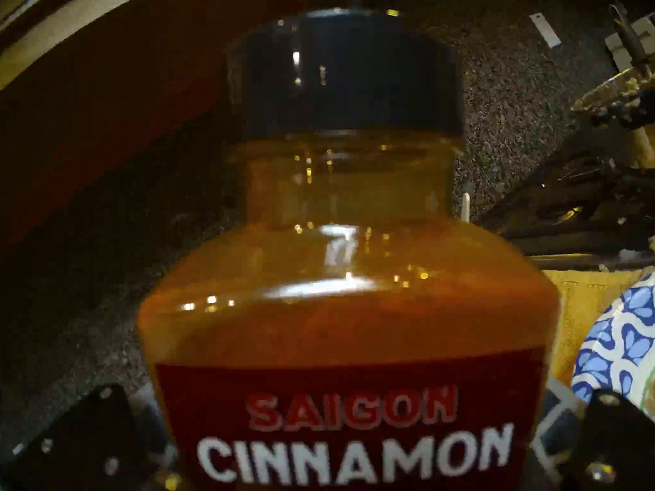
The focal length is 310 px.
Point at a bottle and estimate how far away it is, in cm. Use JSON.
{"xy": [346, 351], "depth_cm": 5.0}
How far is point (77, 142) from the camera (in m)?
0.326
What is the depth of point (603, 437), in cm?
5.6
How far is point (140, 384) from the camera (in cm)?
44.2
